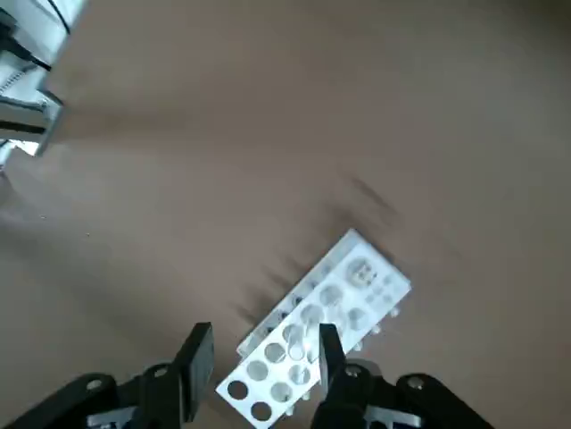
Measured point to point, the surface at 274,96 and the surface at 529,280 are 37.8 centimeters apart.
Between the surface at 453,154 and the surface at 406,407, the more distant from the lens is the surface at 453,154.
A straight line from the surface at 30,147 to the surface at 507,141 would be 59.5 centimeters long.
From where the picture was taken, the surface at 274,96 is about 41.6 centimeters away.
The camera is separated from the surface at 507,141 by 39.6 centimeters.
